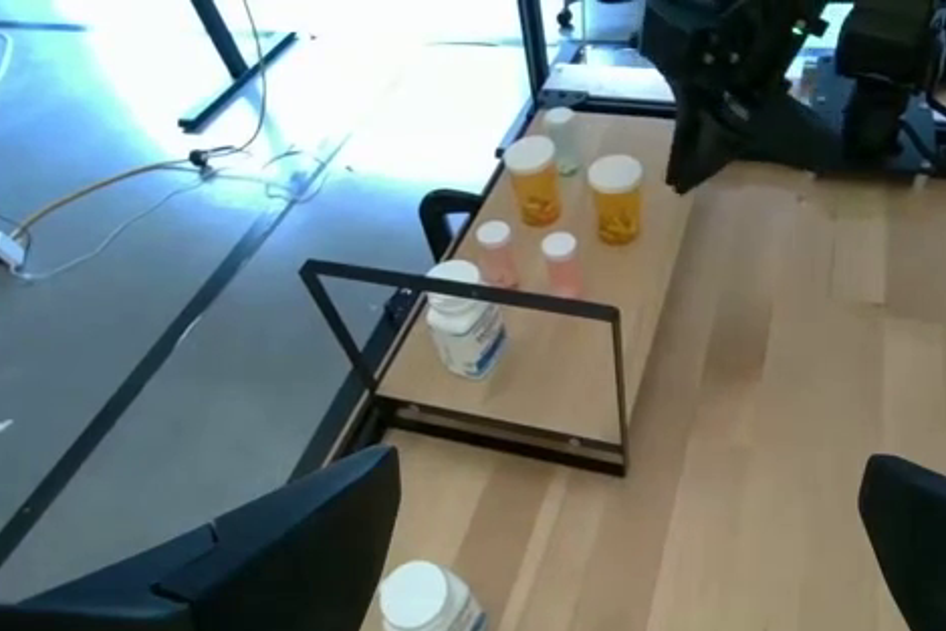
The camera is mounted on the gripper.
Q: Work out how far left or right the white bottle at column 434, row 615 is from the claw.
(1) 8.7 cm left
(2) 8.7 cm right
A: (1)
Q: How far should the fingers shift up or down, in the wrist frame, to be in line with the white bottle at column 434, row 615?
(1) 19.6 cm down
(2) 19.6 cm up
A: (1)
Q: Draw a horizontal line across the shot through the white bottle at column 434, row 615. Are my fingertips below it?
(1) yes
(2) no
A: (2)
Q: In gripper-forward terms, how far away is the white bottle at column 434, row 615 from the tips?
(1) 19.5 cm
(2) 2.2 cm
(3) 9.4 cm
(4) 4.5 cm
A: (1)
